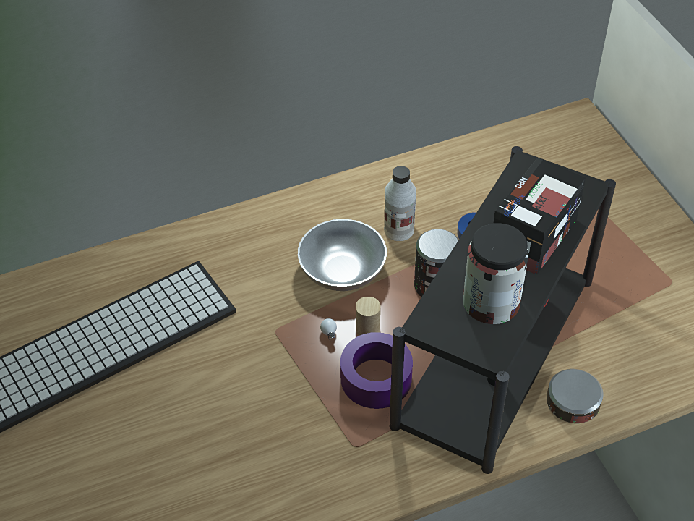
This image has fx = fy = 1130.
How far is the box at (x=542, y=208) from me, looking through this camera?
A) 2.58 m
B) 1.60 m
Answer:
B
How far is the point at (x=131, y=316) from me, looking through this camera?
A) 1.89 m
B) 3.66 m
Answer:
A
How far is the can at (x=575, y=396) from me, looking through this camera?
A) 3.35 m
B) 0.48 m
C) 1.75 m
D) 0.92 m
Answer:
C
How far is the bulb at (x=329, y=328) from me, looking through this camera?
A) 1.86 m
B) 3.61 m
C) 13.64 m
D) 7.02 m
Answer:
A
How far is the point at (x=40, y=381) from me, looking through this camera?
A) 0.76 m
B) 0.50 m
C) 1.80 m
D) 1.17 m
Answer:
C
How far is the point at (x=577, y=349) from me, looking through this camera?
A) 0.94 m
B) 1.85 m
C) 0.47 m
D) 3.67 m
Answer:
B
